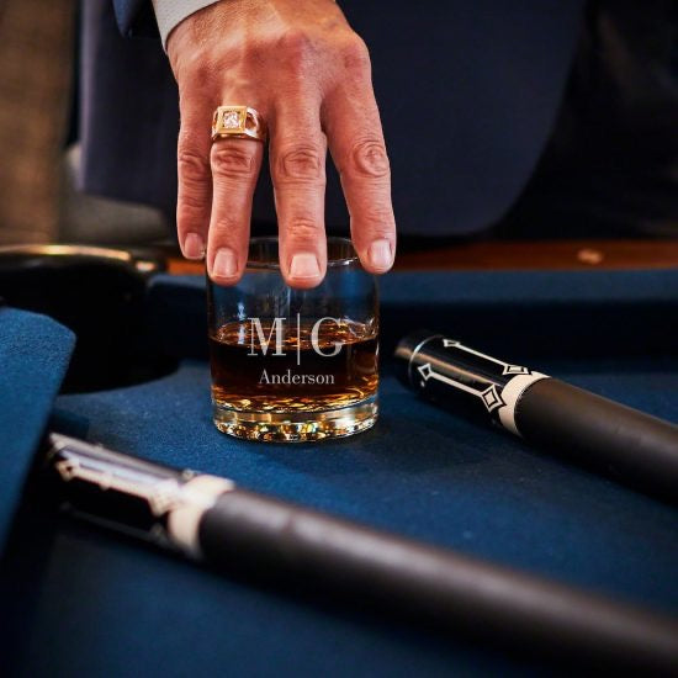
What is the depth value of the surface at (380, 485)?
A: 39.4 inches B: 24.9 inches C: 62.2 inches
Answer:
B
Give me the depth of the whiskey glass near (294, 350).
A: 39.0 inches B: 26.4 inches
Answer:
B
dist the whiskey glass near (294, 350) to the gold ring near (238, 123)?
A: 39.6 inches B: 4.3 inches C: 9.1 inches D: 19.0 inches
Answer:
B
